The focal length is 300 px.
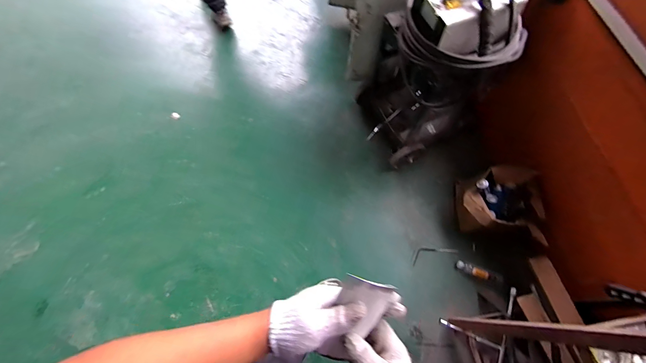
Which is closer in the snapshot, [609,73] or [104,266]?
[609,73]

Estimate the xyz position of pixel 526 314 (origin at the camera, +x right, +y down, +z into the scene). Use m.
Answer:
(0.839, 0.553, 1.276)

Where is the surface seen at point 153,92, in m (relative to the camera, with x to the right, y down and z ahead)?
(-1.092, -0.571, 1.918)

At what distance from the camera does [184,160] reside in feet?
5.57

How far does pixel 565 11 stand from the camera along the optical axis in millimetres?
1225

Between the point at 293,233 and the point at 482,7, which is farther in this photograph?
the point at 293,233

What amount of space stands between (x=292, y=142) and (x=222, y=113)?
477mm

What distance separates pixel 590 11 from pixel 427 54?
0.64 metres

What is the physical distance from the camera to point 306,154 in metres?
1.73

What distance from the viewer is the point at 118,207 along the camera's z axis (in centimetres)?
153.9

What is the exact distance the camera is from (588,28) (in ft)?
3.82

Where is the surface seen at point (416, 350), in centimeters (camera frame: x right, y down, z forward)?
(40.8, 74.1, 133.8)

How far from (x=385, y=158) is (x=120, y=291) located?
146.1cm

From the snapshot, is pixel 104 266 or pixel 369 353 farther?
pixel 104 266

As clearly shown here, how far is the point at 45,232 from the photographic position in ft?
4.87

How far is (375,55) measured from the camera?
153.4 centimetres

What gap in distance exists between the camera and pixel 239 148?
1.74m

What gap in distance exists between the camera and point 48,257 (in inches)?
55.49

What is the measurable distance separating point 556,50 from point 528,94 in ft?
0.71

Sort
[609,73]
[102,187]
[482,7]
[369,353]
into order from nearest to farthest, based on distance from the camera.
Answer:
[369,353] < [482,7] < [609,73] < [102,187]

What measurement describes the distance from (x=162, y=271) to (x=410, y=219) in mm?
1253

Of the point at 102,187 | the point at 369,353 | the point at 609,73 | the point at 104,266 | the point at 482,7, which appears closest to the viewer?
the point at 369,353

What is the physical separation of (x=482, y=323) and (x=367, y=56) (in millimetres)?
1330
